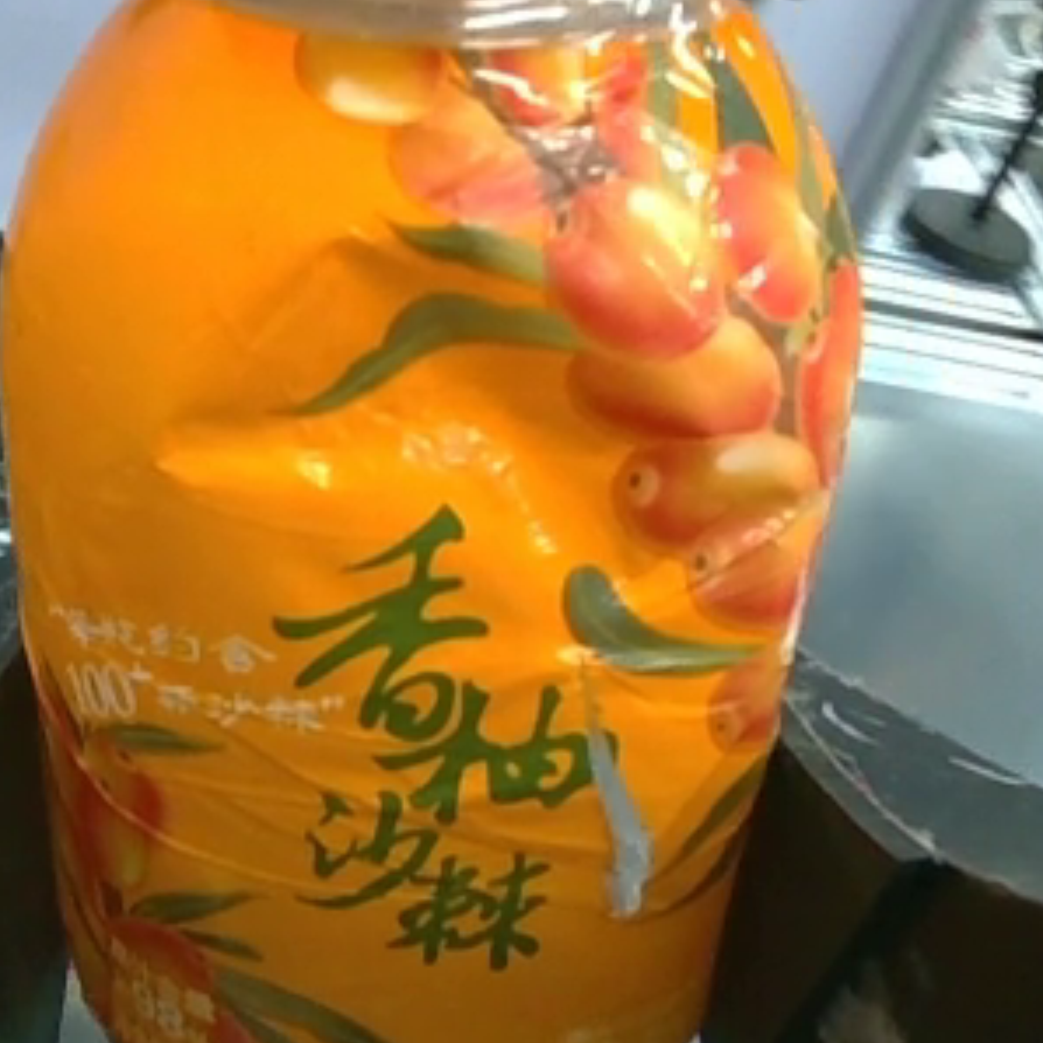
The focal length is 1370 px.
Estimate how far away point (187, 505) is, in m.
0.08
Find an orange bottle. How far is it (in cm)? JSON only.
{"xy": [428, 299], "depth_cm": 7.7}
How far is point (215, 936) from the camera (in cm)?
9.7
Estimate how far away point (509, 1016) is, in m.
0.10
